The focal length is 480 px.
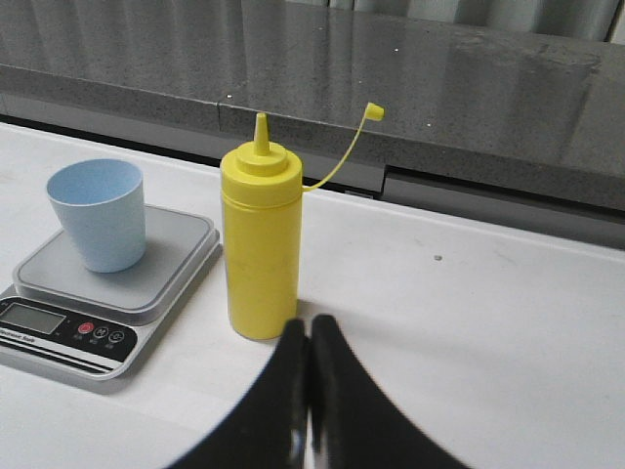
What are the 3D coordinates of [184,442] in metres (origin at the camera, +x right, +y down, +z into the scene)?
(-0.090, 0.157, 0.349)

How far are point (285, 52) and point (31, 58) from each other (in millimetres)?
380

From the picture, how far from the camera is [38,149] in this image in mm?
689

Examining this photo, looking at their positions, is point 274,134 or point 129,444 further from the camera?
point 274,134

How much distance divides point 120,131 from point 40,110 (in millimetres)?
133

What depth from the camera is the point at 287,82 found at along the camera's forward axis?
68.4 cm

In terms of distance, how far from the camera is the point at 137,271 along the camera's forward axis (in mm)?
438

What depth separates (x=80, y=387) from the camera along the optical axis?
38.1 centimetres

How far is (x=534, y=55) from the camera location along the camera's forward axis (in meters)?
0.862

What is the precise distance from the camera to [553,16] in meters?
1.003

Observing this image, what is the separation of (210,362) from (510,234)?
0.378 metres

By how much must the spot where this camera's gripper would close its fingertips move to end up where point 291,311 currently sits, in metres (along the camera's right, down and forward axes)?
(-0.019, 0.047, 0.317)

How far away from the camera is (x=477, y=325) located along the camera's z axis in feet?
1.491

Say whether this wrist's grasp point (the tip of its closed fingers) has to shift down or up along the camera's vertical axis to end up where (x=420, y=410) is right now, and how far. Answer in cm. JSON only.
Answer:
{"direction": "down", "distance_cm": 11.5}

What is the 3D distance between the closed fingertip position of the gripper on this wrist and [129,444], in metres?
0.293

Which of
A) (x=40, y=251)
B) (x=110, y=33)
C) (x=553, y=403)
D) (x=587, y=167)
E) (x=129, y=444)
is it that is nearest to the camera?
(x=129, y=444)

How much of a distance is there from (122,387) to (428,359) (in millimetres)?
254

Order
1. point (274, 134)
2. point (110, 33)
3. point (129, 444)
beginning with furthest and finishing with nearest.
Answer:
1. point (110, 33)
2. point (274, 134)
3. point (129, 444)

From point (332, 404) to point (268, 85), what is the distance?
63.7 cm

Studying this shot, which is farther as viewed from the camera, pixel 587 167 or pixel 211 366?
pixel 587 167

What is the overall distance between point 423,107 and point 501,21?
559 millimetres

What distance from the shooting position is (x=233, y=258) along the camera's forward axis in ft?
1.248

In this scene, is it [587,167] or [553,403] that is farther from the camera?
[587,167]

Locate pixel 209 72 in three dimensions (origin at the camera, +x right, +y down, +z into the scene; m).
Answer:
(-0.145, -0.218, 0.701)

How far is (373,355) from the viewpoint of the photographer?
42.2cm

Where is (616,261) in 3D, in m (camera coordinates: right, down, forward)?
(0.344, 0.042, 0.543)

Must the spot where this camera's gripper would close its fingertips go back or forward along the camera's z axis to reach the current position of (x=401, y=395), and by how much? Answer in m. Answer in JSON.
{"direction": "forward", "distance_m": 0.273}
